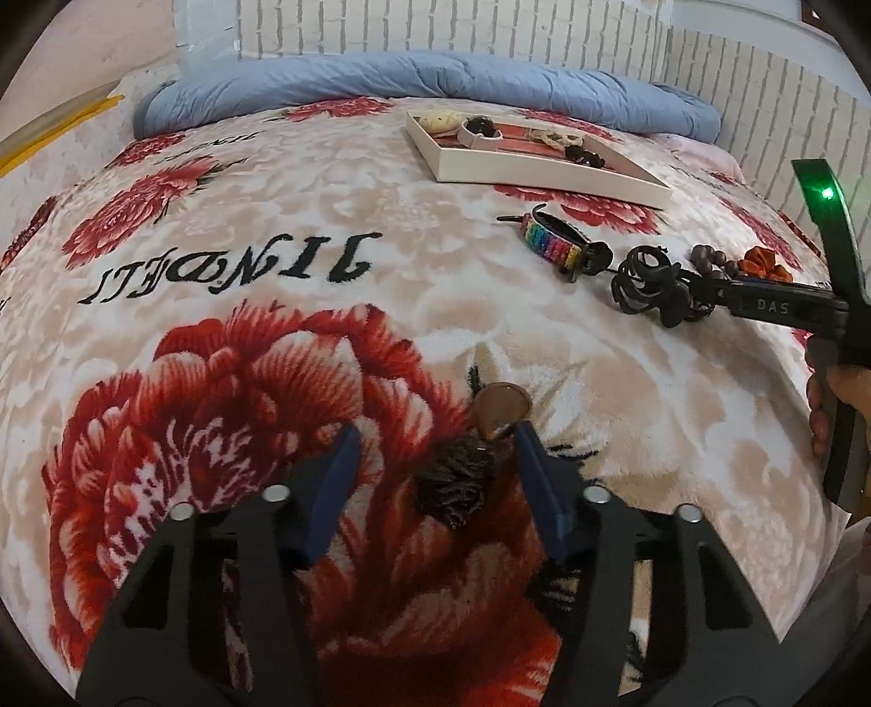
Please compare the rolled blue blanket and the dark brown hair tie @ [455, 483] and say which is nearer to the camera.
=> The dark brown hair tie.
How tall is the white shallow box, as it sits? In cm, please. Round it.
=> 5 centimeters.
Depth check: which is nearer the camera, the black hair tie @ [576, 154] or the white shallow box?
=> The white shallow box.
